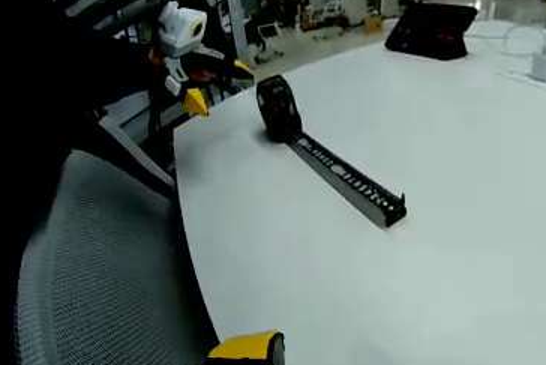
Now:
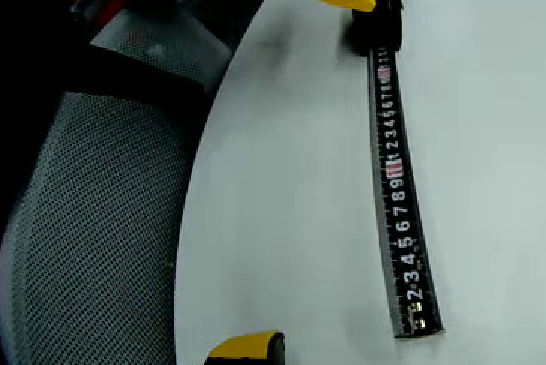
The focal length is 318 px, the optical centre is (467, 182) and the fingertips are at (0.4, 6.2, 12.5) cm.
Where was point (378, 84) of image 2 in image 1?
[307, 150]
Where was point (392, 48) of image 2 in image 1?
[301, 128]
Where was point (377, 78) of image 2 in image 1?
[303, 147]
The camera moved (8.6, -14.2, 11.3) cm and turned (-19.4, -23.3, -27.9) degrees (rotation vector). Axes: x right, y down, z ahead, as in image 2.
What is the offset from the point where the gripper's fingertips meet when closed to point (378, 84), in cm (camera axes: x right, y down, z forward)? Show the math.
In image 1: (307, 150)
Lens distortion: too large to triangulate
Depth ≈ 22.7 cm
Right of the camera ≈ -6.7 cm
Down from the camera ≈ -7.4 cm
From the fingertips = (right, down, depth) − fingertips = (-6.7, -7.4, 22.7) − (0.4, 6.2, 12.5) = (-7.1, -13.6, 10.2) cm
Between the fingers? no
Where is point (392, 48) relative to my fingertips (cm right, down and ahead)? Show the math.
In image 1: (301, 128)
Lens distortion: too large to triangulate
Depth ≈ 25.5 cm
Right of the camera ≈ -6.5 cm
Down from the camera ≈ -11.6 cm
From the fingertips = (right, down, depth) − fingertips = (-6.5, -11.6, 25.5) − (0.4, 6.2, 12.5) = (-6.9, -17.8, 13.0) cm
Between the fingers? no
